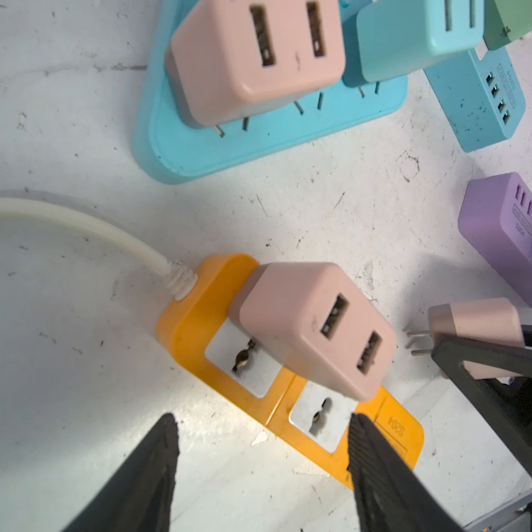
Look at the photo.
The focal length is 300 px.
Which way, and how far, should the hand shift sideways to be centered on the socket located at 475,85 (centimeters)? right: 15.3
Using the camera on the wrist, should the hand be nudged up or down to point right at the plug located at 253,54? up
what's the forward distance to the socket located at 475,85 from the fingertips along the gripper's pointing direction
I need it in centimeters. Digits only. 18.3
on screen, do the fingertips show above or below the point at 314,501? above
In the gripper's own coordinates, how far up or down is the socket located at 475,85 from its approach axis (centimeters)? up: 9.7
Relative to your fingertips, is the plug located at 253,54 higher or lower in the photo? higher
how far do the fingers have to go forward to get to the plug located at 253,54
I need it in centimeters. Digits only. 2.6
